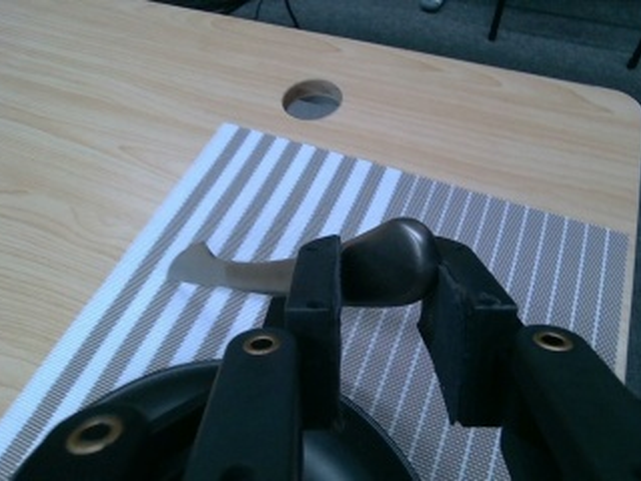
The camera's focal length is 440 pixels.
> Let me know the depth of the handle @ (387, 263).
4 inches
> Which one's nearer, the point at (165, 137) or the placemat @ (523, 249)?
The placemat @ (523, 249)
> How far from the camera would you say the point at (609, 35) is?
53 inches
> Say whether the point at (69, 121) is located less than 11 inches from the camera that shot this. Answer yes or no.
No
